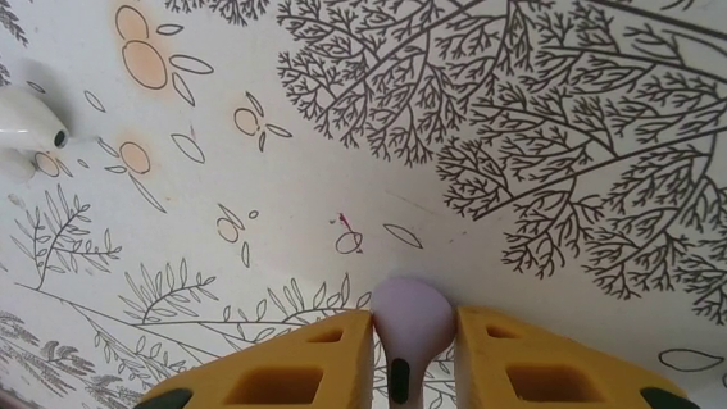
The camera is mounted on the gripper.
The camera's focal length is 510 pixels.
To line up with the gripper, should the cloth located at (x=578, y=37) travel right or left across the picture? Answer in JSON. Answer: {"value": "left"}
Left or right: which way does the bud located at (x=410, y=321) travel to reach the cloth located at (x=578, y=37) in this shot? Answer in JSON. Answer: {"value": "right"}
On the screen, to get to the bud located at (x=410, y=321), which vertical direction does the cloth located at (x=578, y=37) need to take? Answer in JSON. Answer: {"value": "down"}
